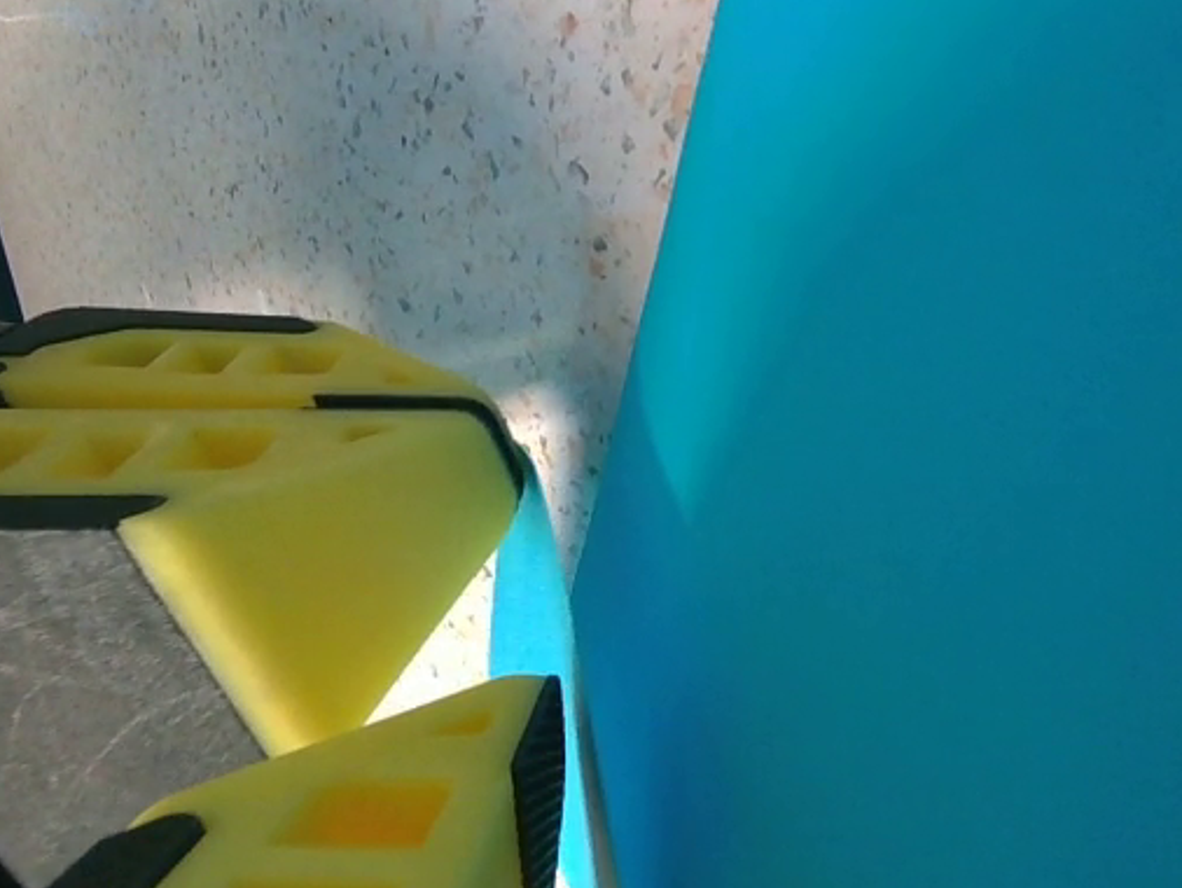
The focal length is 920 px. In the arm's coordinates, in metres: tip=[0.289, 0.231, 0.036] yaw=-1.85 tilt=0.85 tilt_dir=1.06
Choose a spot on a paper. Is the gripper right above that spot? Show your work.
Paper: at (1014, 398)
Spot straight below the gripper: (775, 651)
Offset right in the image ≈ 0.024 m
Offset up in the image ≈ 0.036 m
Image right, in the arm's axes = (cos(yaw), sin(yaw)) = (cos(-1.85), sin(-1.85)) = (-0.276, -0.961)
Image up, in the arm's axes = (-sin(yaw), cos(yaw)) = (0.961, -0.276)
Move = offset right · image right + offset up · image up = 0.024 · (-0.276, -0.961) + 0.036 · (0.961, -0.276) = (0.028, -0.033) m
Goal = tip + move = (0.289, 0.231) + (0.028, -0.033) = (0.317, 0.198) m
Length of the move = √(0.028² + (-0.033)²) = 0.043 m
Lined up (within 0.02 m)? 0.043 ≥ 0.02, so no
